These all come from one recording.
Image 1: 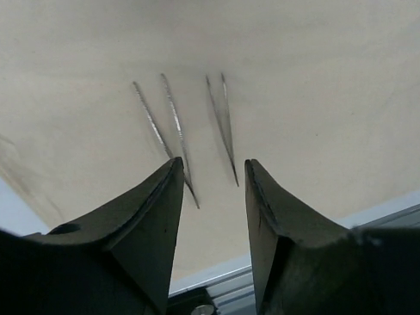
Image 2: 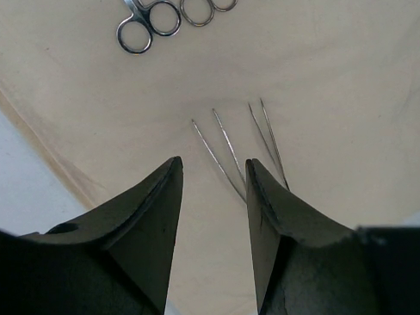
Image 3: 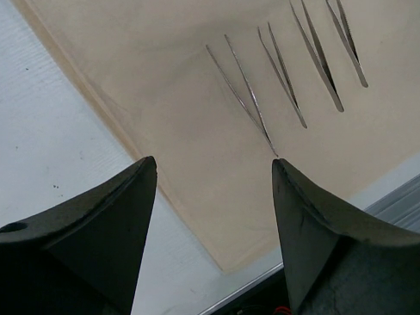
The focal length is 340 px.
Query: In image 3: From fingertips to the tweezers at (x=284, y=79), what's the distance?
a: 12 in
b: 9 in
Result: b
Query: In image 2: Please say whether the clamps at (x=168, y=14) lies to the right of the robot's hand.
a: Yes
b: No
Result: b
